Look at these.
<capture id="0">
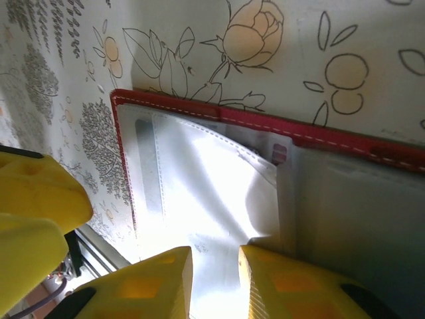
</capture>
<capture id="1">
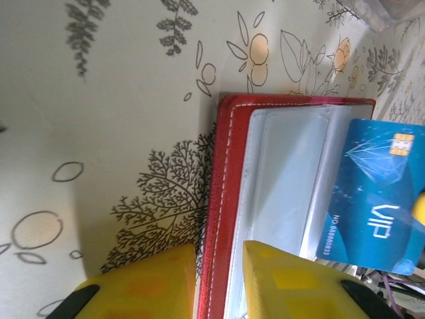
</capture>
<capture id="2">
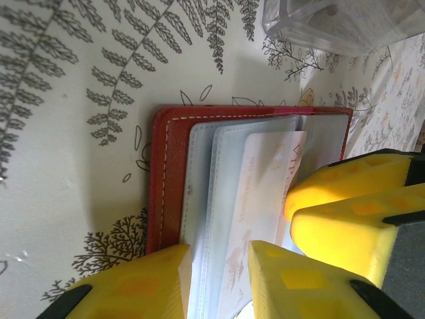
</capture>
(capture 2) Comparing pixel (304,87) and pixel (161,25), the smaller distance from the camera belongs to pixel (161,25).
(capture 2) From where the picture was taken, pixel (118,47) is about 6.2 centimetres away.
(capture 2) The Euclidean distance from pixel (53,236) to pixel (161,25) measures 6.1 centimetres.
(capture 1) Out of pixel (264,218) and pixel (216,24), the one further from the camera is pixel (264,218).
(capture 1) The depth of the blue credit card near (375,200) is 13.9 centimetres.
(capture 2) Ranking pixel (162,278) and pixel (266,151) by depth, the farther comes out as pixel (266,151).
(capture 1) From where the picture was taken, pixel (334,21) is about 12.0 centimetres away.
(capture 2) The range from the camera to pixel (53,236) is 6.4 centimetres.
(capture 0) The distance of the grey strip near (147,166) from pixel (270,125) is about 6.0 centimetres.
